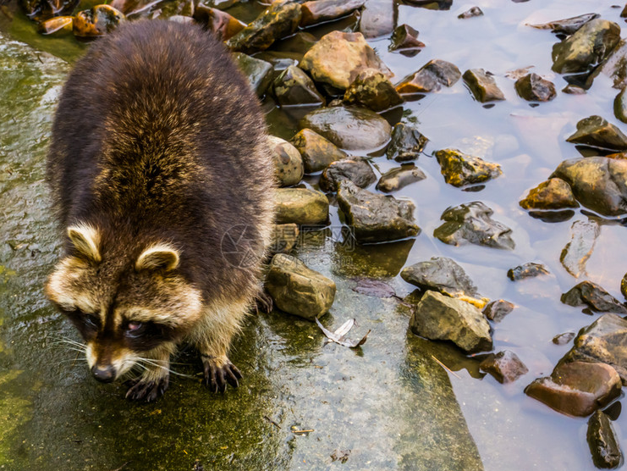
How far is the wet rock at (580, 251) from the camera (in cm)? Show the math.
Opposite edges: (592, 219), (573, 276)
True span ≈ 40.5 cm
Apparent span = √((592 − 573)² + (276 − 219)²) = 60 px
Focal length ≈ 600 px
Depth = focal length × true span ÷ apparent span = 600 × 40.5 ÷ 60 = 405.0 cm
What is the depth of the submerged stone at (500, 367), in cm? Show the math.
Opposite edges: (490, 354), (514, 380)
True span ≈ 19.6 cm
Apparent span = √((514 − 490)² + (380 − 354)²) = 35 px
Depth = focal length × true span ÷ apparent span = 600 × 19.6 ÷ 35 = 336.0 cm
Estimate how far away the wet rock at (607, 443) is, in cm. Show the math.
Opposite edges: (594, 412), (611, 469)
True span ≈ 28.7 cm
Apparent span = √((611 − 594)² + (469 − 412)²) = 59 px
Depth = focal length × true span ÷ apparent span = 600 × 28.7 ÷ 59 = 291.9 cm
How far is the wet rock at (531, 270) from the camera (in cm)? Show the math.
Opposite edges: (507, 274), (545, 267)
True span ≈ 25.5 cm
Apparent span = √((545 − 507)² + (274 − 267)²) = 39 px
Depth = focal length × true span ÷ apparent span = 600 × 25.5 ÷ 39 = 392.3 cm
